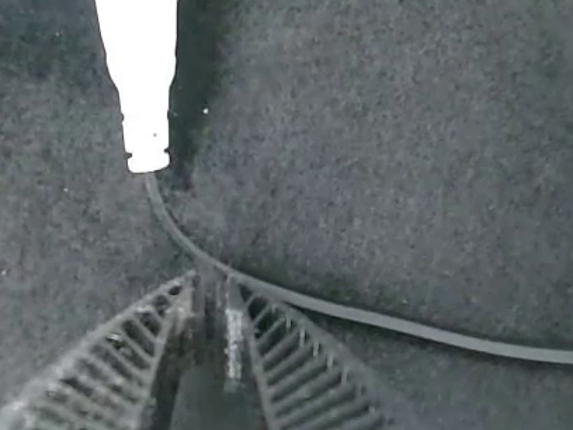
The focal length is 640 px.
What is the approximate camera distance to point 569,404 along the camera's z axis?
145mm

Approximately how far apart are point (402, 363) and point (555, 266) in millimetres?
41

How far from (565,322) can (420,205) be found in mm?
41

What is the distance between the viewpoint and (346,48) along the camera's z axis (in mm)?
143

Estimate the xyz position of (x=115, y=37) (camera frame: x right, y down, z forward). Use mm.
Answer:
(-31, -33, 116)

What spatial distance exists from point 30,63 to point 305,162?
63 mm

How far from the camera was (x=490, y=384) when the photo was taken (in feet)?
0.470

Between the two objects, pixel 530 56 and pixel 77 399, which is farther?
pixel 530 56

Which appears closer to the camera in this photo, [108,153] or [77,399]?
[77,399]

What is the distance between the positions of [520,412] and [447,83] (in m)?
0.074

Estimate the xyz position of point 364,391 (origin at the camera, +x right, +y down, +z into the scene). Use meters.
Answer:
(0.012, 0.026, 0.097)

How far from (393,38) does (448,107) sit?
0.020 meters

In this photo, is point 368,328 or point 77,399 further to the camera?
point 368,328

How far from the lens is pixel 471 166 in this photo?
0.145m

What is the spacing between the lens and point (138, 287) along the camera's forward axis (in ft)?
0.440

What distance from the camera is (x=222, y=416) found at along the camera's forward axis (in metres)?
0.129

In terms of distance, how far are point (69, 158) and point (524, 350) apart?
107 mm

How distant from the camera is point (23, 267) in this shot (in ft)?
0.429

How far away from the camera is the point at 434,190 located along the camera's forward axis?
14.4cm

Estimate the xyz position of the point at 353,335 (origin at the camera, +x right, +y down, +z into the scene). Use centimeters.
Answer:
(1.4, 2.6, 14.0)

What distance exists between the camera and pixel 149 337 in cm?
10.6
